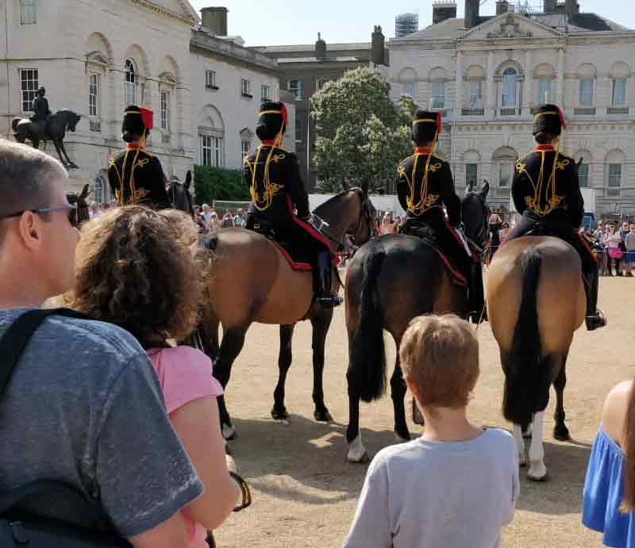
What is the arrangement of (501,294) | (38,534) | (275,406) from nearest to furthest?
(38,534), (501,294), (275,406)

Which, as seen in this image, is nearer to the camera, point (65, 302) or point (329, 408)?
point (65, 302)

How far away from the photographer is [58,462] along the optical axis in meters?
1.55

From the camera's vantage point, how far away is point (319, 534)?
487 centimetres

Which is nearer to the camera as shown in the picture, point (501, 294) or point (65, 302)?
point (65, 302)

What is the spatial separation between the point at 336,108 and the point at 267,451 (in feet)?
145

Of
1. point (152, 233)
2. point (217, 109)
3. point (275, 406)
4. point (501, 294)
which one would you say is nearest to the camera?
point (152, 233)

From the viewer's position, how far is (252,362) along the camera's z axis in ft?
35.4

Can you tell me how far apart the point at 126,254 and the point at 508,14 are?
5814 centimetres

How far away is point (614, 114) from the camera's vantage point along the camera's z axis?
56031 mm

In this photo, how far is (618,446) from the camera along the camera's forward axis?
7.84ft

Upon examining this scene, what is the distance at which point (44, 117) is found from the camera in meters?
23.9

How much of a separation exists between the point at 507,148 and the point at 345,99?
47.3 feet

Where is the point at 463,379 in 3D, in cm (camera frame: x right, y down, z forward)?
(46, 33, 256)

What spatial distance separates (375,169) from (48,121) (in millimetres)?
26867

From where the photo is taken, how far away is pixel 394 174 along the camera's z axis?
4744cm

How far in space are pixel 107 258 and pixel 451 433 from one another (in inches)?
46.7

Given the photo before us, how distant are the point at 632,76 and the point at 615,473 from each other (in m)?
58.8

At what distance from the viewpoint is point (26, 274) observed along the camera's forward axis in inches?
69.2

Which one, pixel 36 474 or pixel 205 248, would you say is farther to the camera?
pixel 205 248

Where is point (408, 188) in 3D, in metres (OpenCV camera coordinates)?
(0.80, -0.76, 7.15)

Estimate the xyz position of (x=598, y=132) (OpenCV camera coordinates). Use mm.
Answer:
(19490, -9786, 56031)

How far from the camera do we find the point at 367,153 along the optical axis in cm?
4800
